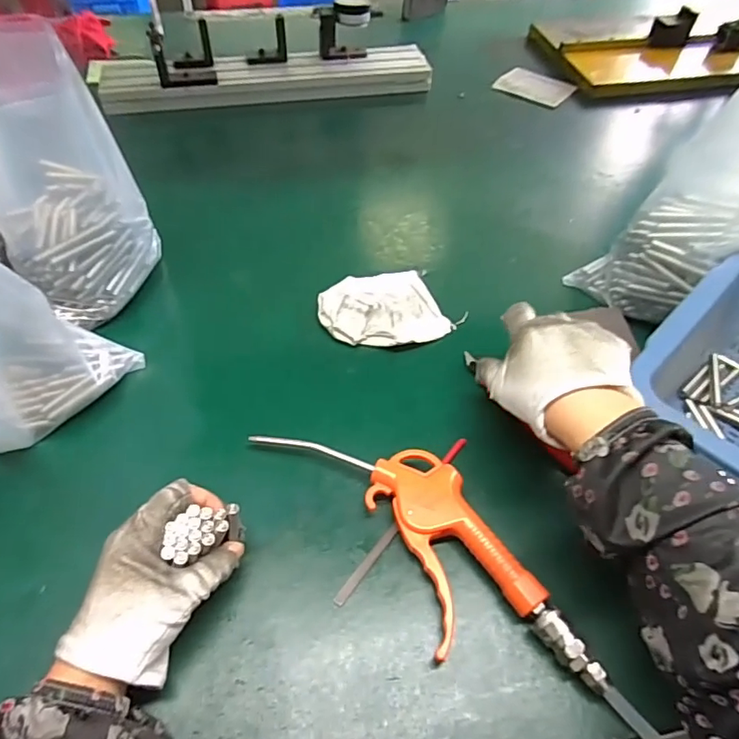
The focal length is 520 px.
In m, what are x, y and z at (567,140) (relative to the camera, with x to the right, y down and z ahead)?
(0.280, -0.323, 0.756)

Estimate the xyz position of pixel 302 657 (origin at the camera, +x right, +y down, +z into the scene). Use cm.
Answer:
(-4.2, 18.0, 31.7)

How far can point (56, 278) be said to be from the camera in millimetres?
444

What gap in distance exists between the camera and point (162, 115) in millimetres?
785

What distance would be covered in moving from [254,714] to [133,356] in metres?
0.308

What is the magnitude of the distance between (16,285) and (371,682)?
0.343 metres

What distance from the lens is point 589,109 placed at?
82.2cm

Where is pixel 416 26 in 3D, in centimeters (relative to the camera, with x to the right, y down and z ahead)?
(9.3, -67.7, 106.3)

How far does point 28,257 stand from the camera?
17.20 inches

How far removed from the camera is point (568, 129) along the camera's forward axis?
0.784m

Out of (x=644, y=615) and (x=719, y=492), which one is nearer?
(x=719, y=492)

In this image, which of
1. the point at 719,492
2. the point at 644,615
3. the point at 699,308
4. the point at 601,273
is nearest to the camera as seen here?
the point at 719,492

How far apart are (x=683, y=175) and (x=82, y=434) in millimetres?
586

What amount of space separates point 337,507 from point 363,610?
0.246ft

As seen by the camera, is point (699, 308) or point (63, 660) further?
point (699, 308)

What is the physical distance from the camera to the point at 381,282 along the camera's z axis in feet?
1.765

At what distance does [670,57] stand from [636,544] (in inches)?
40.52

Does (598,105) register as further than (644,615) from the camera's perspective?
Yes

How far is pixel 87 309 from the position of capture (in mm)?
482

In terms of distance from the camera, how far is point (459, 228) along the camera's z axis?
2.069 feet

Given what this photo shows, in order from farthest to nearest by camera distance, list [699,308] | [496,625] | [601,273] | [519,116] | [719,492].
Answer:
1. [519,116]
2. [601,273]
3. [699,308]
4. [496,625]
5. [719,492]

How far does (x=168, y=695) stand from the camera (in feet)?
0.996

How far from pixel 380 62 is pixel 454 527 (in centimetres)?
78.2
